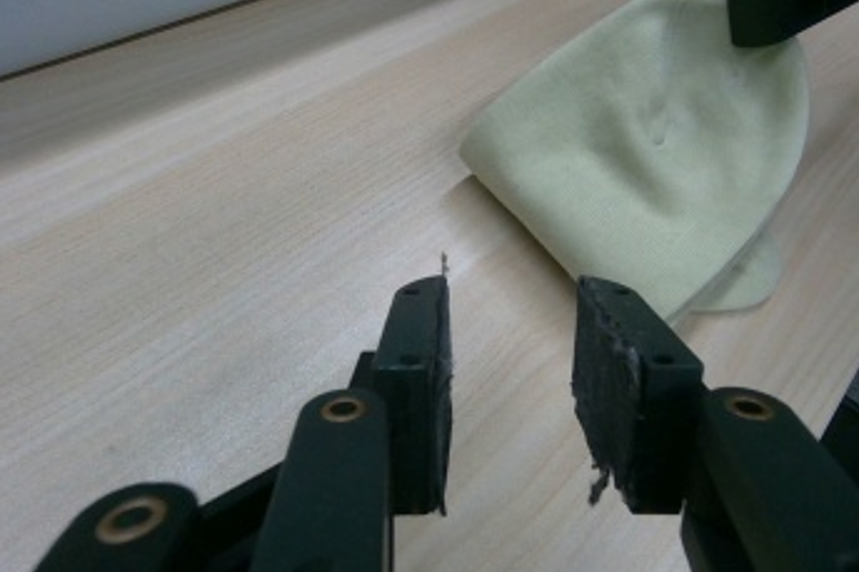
Input: How wide is the pale green cloth, so I know how far to open the claw? A rough figure will do. Reply in plain English.
Output: roughly 0.09m
Input: What distance is the pale green cloth from the camera at? A rough figure will do. Reply in plain English.
Output: 0.16m from the camera.
